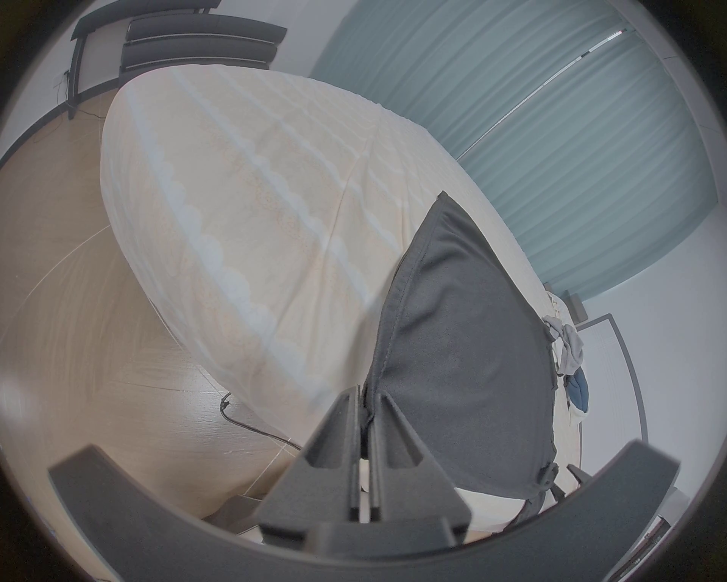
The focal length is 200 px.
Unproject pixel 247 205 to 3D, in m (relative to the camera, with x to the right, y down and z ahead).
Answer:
(-0.081, -0.061, 0.122)

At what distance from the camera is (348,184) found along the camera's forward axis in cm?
19.8

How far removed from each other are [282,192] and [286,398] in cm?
15.1

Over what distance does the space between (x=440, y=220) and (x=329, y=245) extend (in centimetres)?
21.4

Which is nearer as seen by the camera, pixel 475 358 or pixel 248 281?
pixel 248 281

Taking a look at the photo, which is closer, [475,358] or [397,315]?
[397,315]

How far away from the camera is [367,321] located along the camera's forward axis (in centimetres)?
14.1

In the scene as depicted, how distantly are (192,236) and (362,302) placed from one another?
12.4 cm

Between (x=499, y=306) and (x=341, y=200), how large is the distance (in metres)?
0.283

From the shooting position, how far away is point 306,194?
15.8 centimetres

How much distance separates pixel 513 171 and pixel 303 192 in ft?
5.451

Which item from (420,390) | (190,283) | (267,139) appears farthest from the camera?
(267,139)

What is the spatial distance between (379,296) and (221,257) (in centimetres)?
11.5

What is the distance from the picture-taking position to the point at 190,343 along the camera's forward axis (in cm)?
13.4

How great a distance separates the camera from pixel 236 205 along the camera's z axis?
0.384 ft

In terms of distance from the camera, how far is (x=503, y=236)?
0.721 meters

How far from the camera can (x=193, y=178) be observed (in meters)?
0.103

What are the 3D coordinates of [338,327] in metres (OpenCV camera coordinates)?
(-0.015, 0.023, 0.127)

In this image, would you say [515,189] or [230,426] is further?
[515,189]

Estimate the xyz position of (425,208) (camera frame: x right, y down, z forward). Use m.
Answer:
(0.100, -0.130, 0.289)

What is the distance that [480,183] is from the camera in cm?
124.4

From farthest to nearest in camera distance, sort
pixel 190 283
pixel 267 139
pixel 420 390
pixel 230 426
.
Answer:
pixel 230 426, pixel 267 139, pixel 420 390, pixel 190 283

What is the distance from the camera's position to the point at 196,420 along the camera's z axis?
311 mm
